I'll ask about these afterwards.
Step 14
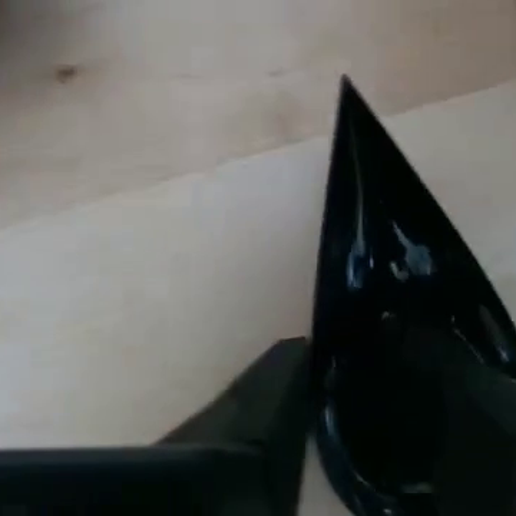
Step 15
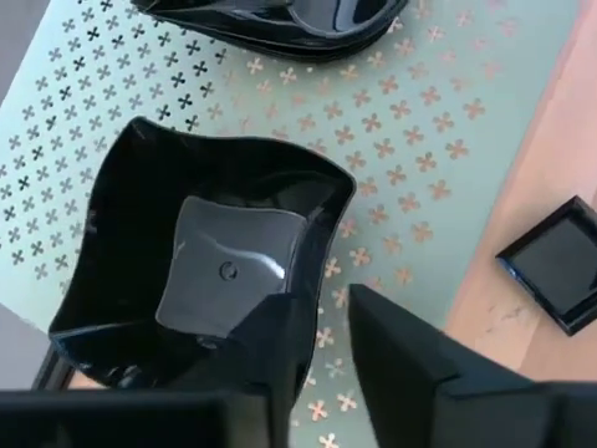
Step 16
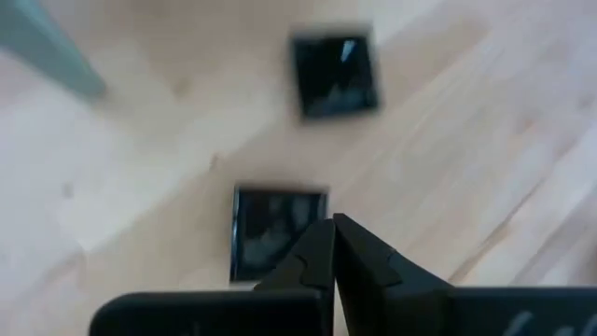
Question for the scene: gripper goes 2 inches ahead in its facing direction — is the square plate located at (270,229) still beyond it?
Yep.
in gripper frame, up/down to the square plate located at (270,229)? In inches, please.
1.8 inches down.
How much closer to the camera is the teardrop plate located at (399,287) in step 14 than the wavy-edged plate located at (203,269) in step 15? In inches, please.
2.3 inches.
